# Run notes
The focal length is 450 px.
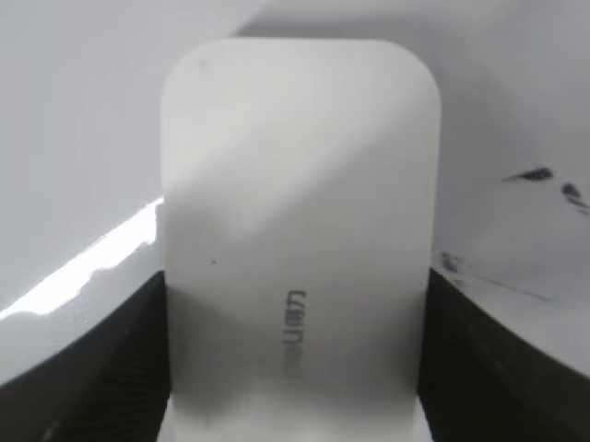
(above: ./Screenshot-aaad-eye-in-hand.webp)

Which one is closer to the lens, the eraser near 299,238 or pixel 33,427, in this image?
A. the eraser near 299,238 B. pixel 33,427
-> B
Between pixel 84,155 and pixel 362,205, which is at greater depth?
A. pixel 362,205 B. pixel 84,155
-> B
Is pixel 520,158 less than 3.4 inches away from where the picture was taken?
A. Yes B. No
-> B
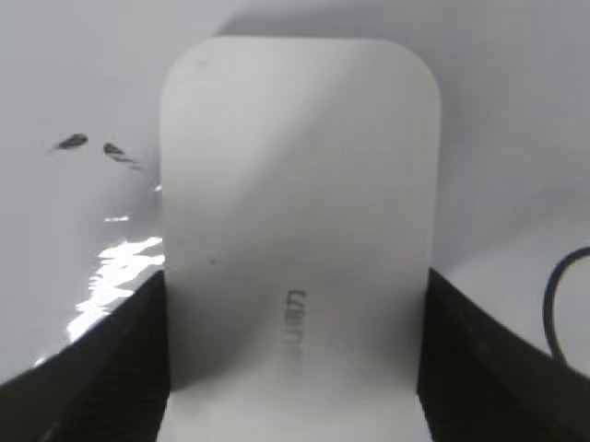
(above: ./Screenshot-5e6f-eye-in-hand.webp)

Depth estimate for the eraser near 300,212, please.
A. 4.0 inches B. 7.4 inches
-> A
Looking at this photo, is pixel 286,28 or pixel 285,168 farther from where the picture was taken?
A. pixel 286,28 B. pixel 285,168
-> A
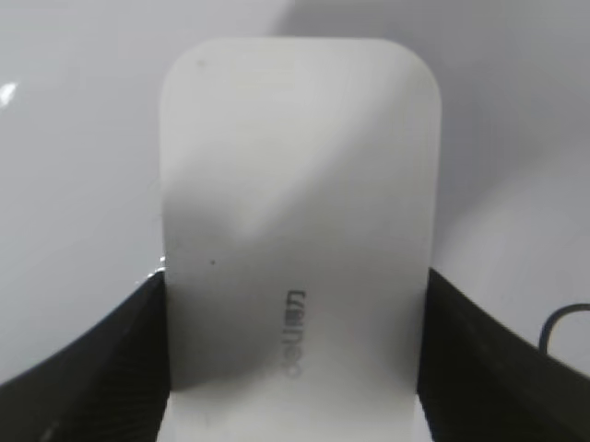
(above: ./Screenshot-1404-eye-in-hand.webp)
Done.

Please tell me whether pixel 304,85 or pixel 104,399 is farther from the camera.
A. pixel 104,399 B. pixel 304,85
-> B
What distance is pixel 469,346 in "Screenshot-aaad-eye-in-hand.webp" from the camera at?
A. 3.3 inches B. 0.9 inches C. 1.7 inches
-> A
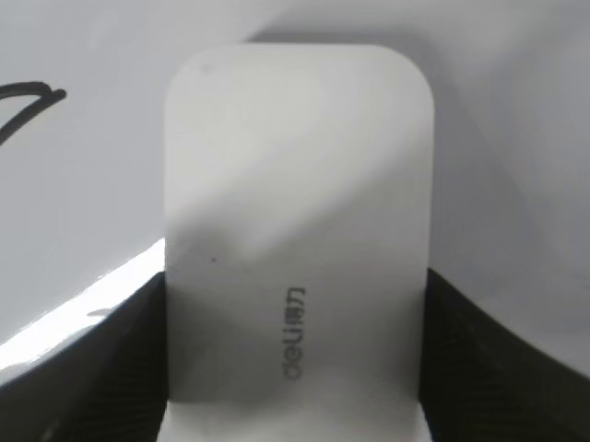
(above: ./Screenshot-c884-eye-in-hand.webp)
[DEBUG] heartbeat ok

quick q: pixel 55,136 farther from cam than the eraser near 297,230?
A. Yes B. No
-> A
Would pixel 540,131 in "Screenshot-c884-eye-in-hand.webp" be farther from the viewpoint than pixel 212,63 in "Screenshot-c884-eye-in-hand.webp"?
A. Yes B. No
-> A
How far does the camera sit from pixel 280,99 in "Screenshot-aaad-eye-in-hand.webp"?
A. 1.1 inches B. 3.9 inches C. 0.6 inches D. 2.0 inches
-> B
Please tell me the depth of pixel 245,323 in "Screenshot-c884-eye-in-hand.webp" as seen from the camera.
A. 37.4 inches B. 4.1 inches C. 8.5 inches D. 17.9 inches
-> B
